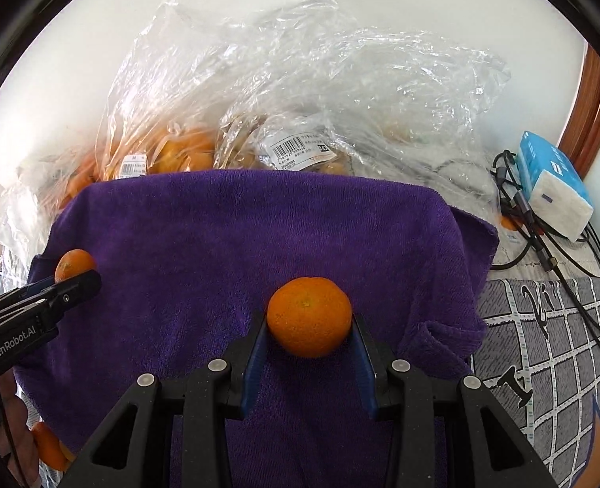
Q: Is the spot at pixel (134, 172) nearer the camera than the spot at pixel (502, 149) is?
A: Yes.
Q: What is the distance between the camera and the spot at pixel (377, 219)?
A: 14.8 cm.
Q: Say the depth of the spot at pixel (434, 348).
A: 8.9 cm.
Q: Checking: how far is the spot at pixel (134, 172) from the spot at pixel (192, 134)?
A: 7.3 cm.
Q: From where the camera stands, is the spot at pixel (403, 290) or the spot at pixel (503, 219) closer?
A: The spot at pixel (403, 290).
Q: What is the distance between the spot at pixel (502, 149) and the spot at pixel (377, 219), measured point to point?
A: 29.7 cm.
Q: The spot at pixel (192, 134) is how far from the camera?
A: 21.2 cm.
